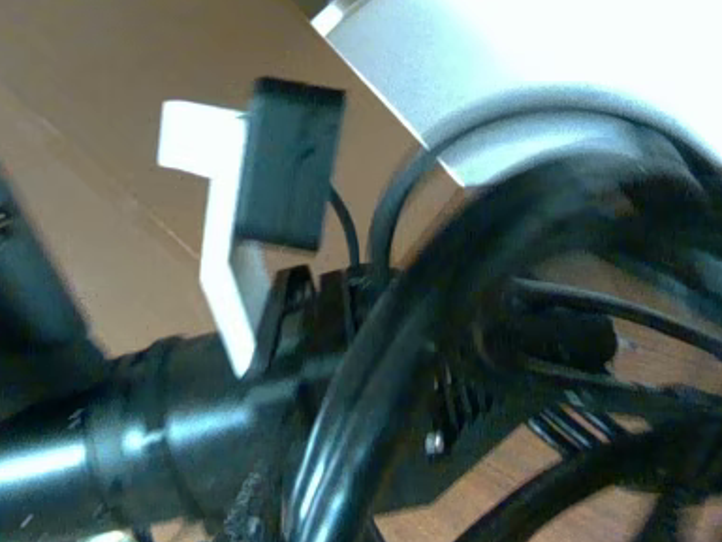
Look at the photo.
How much is the distance from the point at (x=158, y=113) to the point at (x=271, y=57)?
A: 202 mm
B: 384 mm
Answer:
A
Depth check: which is nearer the camera, the point at (x=459, y=185) or the point at (x=156, y=270)?
A: the point at (x=156, y=270)
B: the point at (x=459, y=185)
Answer:
A
Distance of the point at (x=12, y=279) from the lens?
A: 74 mm
B: 153 mm
C: 106 mm
Answer:
B
Could you estimate how far the point at (x=241, y=25) is from the camera?
A: 930 mm
B: 622 mm
Answer:
A
